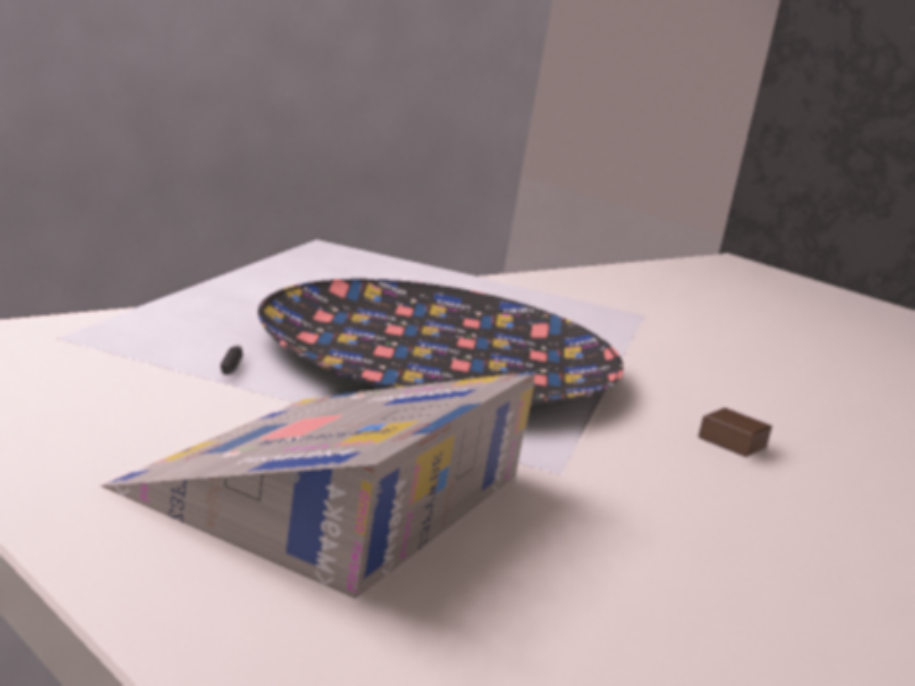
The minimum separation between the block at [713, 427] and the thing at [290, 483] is 152 mm.
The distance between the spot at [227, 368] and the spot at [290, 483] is 211 mm.
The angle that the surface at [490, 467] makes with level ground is 90°.
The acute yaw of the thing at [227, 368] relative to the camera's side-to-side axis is 88°.
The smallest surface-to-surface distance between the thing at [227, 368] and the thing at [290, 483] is 47 mm.
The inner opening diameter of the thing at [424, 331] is 243 mm.
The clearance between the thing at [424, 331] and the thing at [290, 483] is 16 mm.
